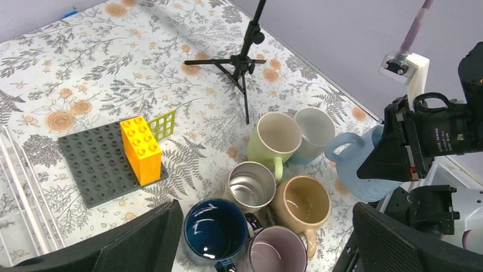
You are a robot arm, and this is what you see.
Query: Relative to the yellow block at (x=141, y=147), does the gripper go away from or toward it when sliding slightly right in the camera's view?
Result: away from
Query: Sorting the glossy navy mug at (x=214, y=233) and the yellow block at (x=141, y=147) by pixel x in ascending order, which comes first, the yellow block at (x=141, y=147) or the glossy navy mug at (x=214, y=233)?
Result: the yellow block
